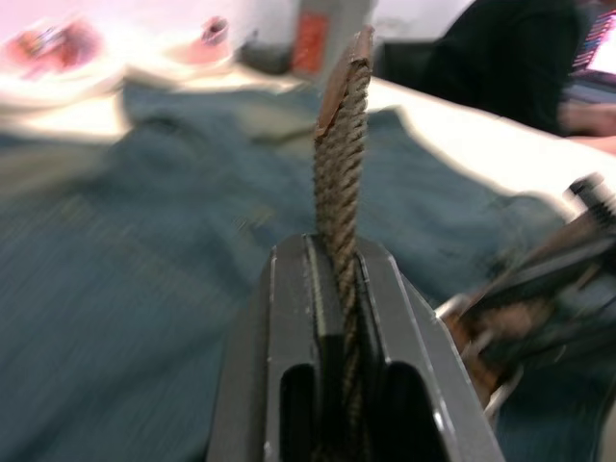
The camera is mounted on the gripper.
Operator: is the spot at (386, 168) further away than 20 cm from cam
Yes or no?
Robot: Yes
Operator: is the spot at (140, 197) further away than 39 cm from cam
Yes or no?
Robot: No
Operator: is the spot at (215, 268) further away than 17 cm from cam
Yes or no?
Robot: Yes
